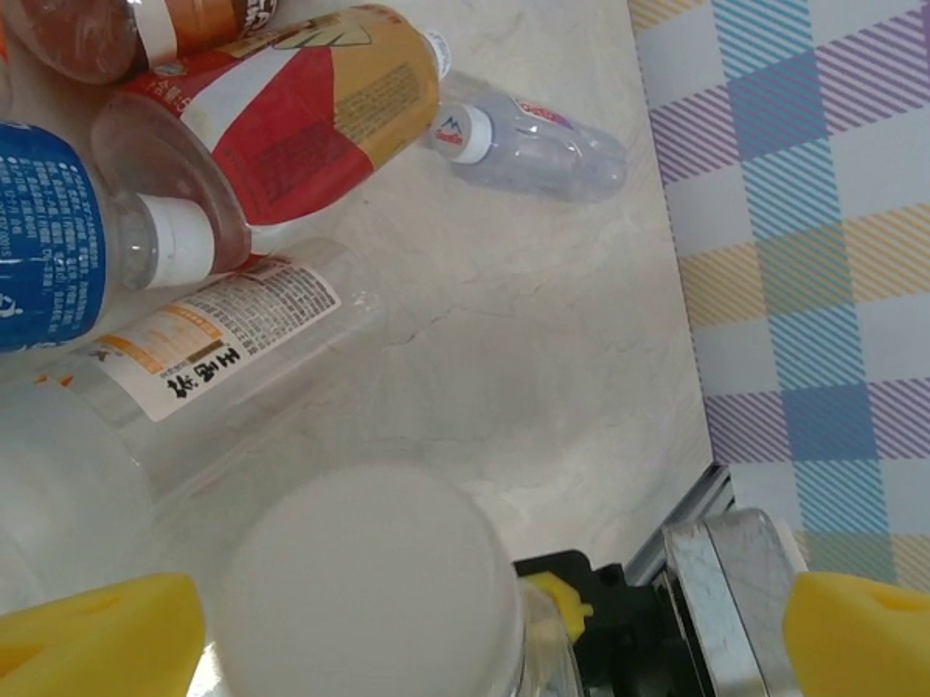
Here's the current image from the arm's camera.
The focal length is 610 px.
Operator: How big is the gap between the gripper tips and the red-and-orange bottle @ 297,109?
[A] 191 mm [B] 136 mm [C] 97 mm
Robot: [A]
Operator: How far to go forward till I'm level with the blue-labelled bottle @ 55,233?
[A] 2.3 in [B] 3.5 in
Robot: [B]
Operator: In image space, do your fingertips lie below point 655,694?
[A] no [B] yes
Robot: [A]
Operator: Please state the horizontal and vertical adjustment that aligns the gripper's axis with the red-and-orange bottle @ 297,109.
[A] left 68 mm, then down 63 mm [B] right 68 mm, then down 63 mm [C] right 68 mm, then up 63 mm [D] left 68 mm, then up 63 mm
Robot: [D]
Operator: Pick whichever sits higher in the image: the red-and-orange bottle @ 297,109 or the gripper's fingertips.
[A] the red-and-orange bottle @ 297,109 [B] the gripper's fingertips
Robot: [A]
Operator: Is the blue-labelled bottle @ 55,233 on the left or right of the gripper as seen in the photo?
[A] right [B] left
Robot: [B]
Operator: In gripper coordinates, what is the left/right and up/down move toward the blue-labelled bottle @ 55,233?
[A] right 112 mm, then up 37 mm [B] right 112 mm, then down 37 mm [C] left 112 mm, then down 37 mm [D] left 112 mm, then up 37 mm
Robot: [D]
